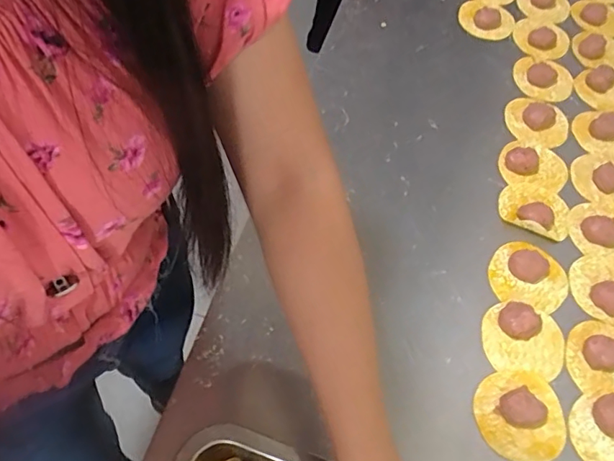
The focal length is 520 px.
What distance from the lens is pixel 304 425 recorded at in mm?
584

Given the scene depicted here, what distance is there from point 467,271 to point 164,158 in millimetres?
393

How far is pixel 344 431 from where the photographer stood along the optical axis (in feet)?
1.101

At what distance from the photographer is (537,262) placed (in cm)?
55.1

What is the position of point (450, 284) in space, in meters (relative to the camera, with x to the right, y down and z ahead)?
(0.152, 0.057, 0.547)

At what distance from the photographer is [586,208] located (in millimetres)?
616

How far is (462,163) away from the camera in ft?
2.084

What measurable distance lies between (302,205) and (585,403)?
356 millimetres

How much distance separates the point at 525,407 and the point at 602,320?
0.465 ft

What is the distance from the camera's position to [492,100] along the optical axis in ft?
2.295

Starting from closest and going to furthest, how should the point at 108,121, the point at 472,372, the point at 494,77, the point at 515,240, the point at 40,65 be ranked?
the point at 40,65
the point at 108,121
the point at 472,372
the point at 515,240
the point at 494,77

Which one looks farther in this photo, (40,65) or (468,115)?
(468,115)

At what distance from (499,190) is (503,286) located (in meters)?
0.127

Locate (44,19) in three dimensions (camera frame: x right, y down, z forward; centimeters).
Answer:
(-9.5, -7.6, 18.9)

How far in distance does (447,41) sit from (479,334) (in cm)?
44.6

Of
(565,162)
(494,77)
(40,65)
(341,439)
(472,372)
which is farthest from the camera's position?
(494,77)

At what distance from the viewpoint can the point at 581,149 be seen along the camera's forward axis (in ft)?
2.167

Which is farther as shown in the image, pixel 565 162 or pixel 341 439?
pixel 565 162

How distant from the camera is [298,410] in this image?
590 millimetres

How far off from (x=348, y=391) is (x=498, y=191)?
0.378m

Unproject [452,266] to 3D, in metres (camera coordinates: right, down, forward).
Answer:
(0.156, 0.039, 0.557)

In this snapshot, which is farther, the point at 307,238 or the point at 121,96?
the point at 307,238

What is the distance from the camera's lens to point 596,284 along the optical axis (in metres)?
0.559
